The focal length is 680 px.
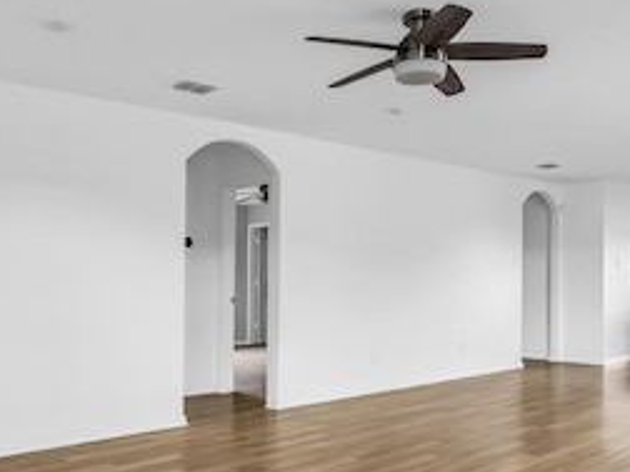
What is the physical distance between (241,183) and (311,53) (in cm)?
317

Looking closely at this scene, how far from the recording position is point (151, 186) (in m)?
5.47

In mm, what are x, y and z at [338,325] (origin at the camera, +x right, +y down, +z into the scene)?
(261, 915, 6632)

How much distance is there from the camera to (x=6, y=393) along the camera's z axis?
4.69 m

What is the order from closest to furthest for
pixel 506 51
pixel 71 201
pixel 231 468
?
pixel 506 51, pixel 231 468, pixel 71 201

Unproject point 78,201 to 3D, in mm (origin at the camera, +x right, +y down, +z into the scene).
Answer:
(-1682, -223, 5105)

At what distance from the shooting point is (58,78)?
187 inches

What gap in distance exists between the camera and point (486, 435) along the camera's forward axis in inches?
192

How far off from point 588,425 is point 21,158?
4655 millimetres

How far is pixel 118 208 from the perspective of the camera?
529cm

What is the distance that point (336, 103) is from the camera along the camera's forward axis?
206 inches

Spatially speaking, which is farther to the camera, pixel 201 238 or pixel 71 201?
pixel 201 238

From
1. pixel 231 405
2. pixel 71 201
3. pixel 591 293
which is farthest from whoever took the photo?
pixel 591 293

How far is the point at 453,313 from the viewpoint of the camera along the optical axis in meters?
7.81

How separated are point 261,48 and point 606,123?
3.22 m

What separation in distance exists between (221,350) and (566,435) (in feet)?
12.2

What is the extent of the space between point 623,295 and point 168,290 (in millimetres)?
6617

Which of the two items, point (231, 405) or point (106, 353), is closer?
point (106, 353)

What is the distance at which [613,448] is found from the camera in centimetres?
440

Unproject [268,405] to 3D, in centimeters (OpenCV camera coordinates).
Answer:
(-40, 159, 617)

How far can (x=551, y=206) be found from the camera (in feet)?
30.4

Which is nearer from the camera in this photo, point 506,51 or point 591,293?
point 506,51

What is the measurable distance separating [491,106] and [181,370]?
3.21m
